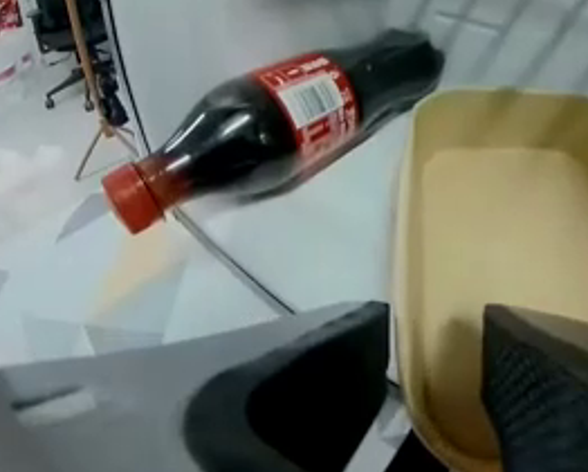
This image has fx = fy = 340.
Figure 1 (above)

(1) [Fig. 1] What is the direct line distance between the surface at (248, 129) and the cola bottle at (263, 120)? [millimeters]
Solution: 8 mm
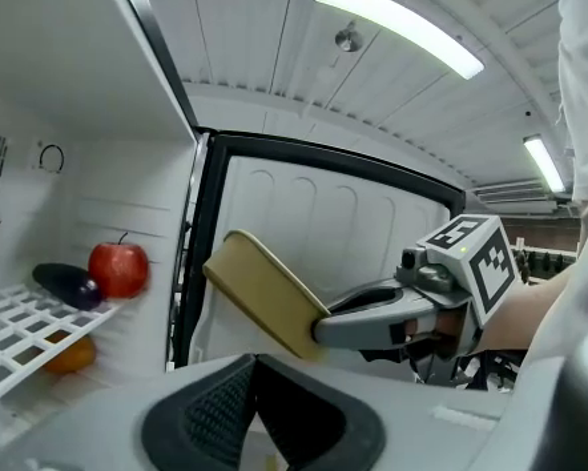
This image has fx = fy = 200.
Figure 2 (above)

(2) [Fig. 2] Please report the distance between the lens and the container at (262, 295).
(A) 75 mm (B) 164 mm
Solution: B
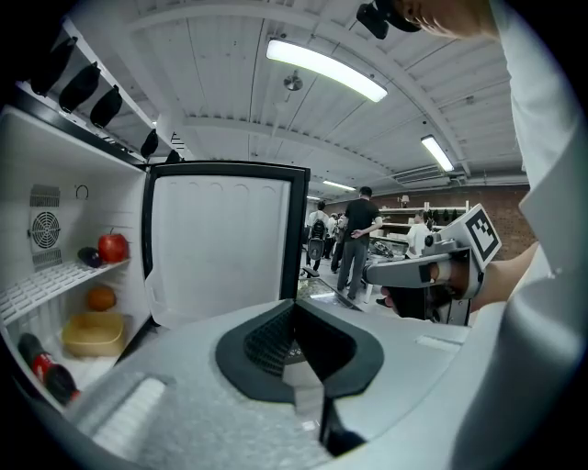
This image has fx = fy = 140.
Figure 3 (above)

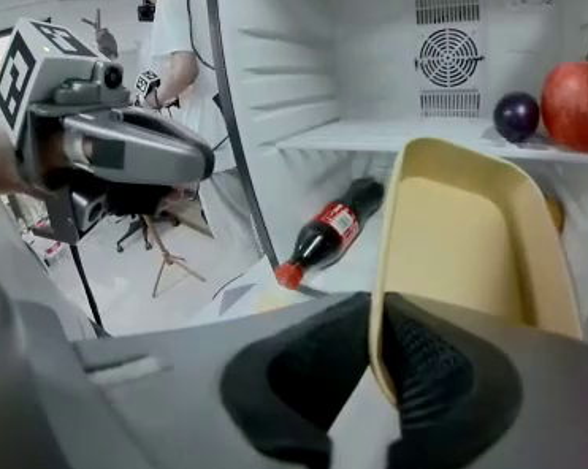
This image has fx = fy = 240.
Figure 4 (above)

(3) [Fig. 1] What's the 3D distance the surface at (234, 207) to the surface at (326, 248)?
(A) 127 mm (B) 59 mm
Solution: B
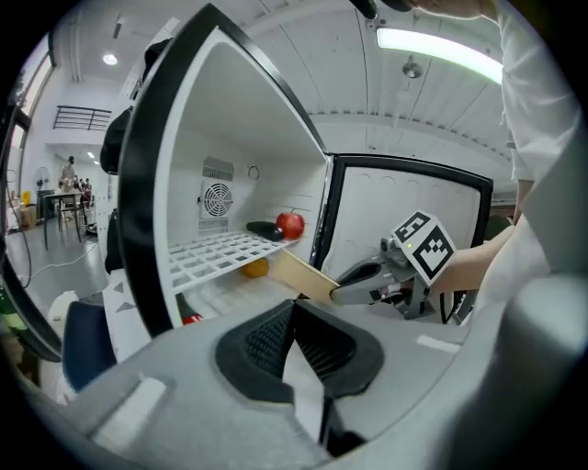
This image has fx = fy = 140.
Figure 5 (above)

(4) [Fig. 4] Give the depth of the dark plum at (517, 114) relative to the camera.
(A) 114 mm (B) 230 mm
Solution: A
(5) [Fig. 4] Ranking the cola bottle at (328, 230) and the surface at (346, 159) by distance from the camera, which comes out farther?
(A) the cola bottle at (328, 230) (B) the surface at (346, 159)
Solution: B
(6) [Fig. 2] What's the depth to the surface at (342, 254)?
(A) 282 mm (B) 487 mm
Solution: A
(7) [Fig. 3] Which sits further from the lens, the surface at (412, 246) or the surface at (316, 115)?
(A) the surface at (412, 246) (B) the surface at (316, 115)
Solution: B
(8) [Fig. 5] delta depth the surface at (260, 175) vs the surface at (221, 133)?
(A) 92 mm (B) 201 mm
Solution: B
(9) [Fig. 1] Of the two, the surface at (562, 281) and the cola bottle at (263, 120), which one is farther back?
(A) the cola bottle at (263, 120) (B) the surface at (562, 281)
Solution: A
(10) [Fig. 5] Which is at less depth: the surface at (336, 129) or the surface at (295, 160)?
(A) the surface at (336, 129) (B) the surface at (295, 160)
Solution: B
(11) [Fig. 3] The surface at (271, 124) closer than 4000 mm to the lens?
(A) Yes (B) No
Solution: A
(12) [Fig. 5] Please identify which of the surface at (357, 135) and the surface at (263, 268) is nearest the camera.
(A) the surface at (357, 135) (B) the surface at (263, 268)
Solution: B
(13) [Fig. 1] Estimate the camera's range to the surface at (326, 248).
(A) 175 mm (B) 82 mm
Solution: A
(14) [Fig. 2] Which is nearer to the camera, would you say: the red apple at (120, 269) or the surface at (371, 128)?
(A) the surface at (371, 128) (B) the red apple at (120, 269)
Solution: B
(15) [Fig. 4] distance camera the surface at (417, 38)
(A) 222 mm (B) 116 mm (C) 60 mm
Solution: A
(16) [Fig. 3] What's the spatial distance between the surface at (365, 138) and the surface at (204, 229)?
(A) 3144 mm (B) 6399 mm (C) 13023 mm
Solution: A
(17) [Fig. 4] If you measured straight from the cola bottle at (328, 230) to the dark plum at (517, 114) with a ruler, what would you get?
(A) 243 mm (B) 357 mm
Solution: A
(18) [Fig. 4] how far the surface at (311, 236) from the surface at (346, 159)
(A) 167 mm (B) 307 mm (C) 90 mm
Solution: A
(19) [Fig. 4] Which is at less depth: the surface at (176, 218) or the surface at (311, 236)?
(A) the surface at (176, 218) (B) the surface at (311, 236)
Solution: B
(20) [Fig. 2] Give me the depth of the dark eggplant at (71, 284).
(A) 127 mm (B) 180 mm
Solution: A
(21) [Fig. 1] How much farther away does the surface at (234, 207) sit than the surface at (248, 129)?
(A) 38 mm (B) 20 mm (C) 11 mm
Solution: A
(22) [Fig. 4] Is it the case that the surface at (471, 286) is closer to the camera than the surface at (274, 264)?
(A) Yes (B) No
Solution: A
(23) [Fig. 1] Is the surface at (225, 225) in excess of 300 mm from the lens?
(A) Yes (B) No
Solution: B
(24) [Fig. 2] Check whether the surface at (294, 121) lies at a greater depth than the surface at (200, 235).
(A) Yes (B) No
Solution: A
